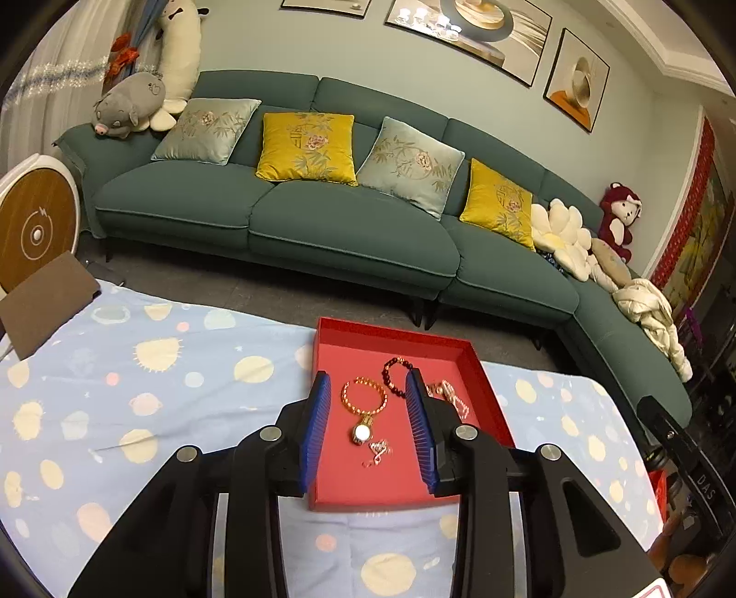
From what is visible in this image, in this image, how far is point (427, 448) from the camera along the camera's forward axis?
7.8 centimetres

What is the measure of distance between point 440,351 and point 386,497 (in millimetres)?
243

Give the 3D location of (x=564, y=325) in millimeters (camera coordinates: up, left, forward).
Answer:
(-76, -911, 1111)

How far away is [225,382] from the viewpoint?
301 mm

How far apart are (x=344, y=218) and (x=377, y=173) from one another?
41.0 centimetres

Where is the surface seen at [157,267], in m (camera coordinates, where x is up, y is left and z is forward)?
(0.178, 0.903, 0.957)

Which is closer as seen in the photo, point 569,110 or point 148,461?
point 148,461

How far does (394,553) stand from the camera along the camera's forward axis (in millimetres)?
200

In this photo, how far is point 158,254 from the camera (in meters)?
1.02

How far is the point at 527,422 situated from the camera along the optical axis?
386 millimetres

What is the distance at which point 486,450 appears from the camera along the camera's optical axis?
0.223 ft

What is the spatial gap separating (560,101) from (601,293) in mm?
1250

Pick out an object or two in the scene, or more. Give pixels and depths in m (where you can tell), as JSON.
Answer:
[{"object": "green sofa", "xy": [322, 216], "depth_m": 0.847}, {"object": "pearl strand", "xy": [453, 398]}, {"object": "small silver chain", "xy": [380, 451]}, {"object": "gold watch", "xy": [362, 431], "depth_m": 0.294}, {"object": "gold bead bracelet", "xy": [365, 396]}, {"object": "brown card", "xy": [46, 299]}]

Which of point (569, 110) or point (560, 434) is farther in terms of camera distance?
point (569, 110)

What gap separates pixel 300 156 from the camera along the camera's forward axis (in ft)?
3.28

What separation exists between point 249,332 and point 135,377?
17.3 centimetres

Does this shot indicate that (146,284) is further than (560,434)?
Yes

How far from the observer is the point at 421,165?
110.9cm
